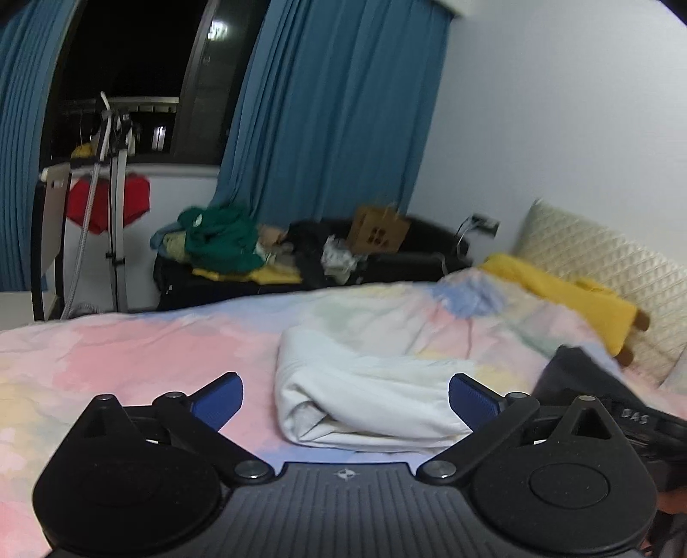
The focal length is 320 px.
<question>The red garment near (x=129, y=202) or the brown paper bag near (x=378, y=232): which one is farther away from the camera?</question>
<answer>the brown paper bag</answer>
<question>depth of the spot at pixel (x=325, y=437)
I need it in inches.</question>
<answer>approximately 17.7 inches</answer>
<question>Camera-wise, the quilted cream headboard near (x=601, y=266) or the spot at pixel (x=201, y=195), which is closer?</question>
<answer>the quilted cream headboard near (x=601, y=266)</answer>
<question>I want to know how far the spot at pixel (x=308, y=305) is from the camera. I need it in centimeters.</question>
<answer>approximately 80.3 centimeters</answer>
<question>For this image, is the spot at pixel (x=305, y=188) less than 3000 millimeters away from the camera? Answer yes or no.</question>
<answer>yes</answer>
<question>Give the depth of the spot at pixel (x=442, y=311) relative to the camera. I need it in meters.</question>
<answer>approximately 0.991 meters</answer>
